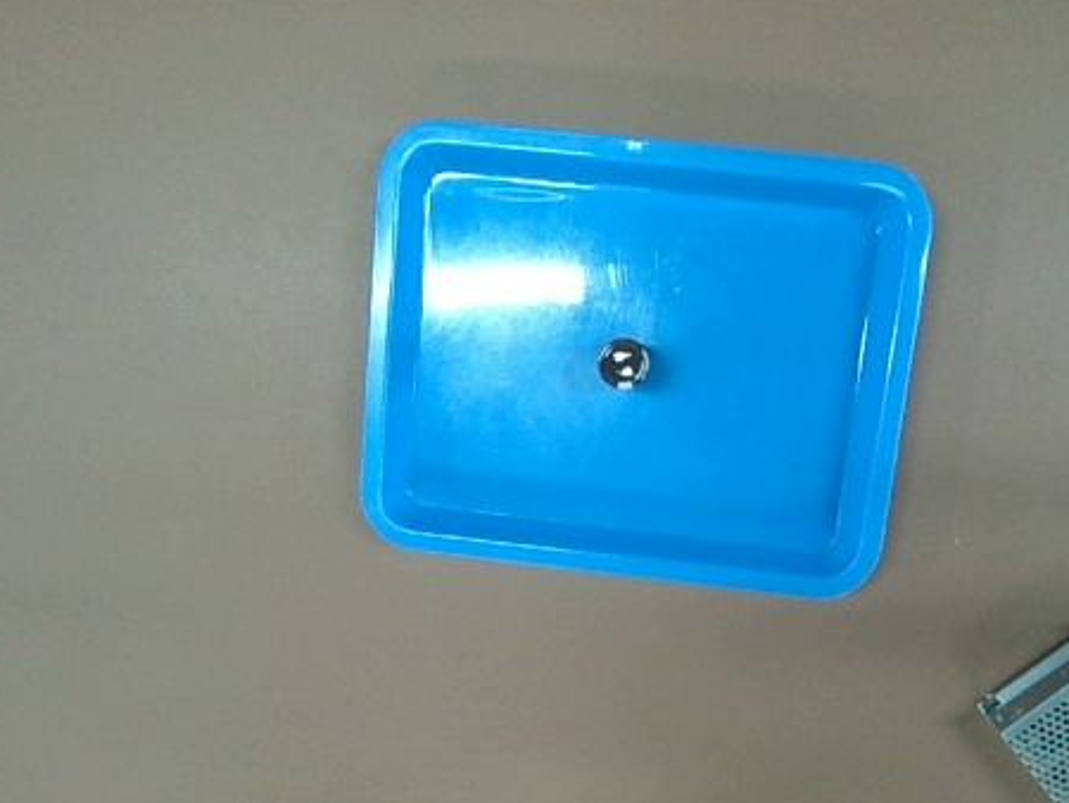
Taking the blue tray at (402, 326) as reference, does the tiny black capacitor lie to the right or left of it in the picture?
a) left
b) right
b
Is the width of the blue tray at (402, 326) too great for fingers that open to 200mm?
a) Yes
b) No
a
